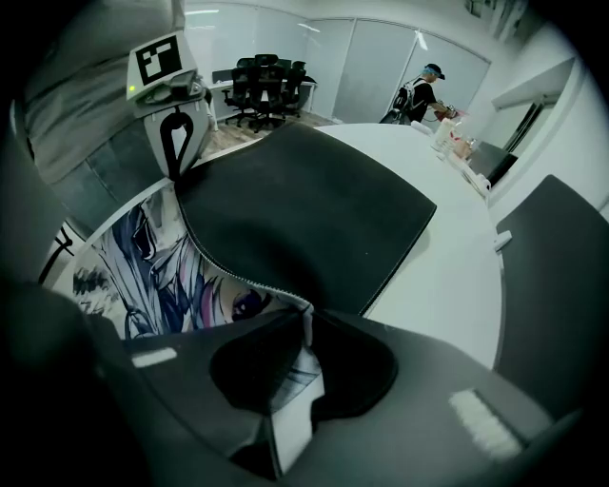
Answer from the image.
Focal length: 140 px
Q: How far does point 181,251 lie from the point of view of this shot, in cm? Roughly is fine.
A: 13
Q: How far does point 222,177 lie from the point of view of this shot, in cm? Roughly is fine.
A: 18
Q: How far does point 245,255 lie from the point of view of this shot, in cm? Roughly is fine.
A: 13
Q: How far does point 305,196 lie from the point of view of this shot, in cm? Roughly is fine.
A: 17
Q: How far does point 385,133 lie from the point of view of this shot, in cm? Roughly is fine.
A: 45
